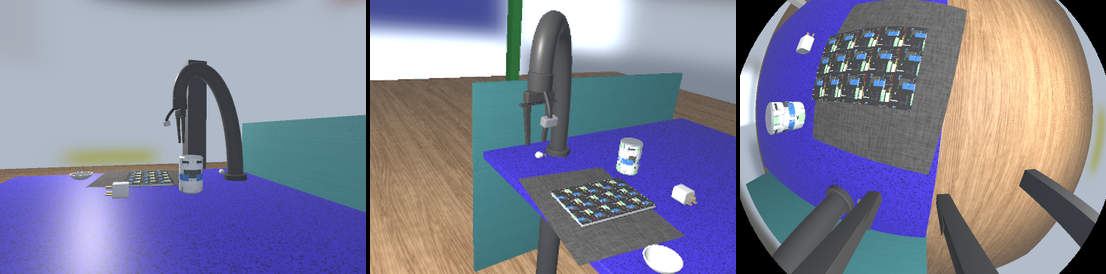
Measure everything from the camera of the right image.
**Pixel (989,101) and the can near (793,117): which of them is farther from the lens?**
pixel (989,101)

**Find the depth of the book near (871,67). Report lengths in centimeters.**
about 17.9 cm

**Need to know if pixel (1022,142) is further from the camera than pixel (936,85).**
yes

